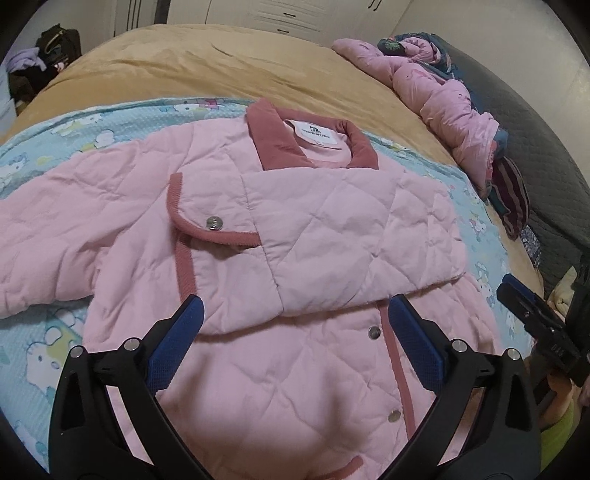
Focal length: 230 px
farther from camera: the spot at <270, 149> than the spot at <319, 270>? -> yes
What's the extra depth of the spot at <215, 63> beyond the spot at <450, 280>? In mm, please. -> 194 mm
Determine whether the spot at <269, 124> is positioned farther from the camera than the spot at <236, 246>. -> yes
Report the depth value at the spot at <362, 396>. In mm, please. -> 163 mm
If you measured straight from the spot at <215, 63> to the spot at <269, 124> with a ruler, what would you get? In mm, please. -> 413 mm
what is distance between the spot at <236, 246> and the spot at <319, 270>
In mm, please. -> 71 mm
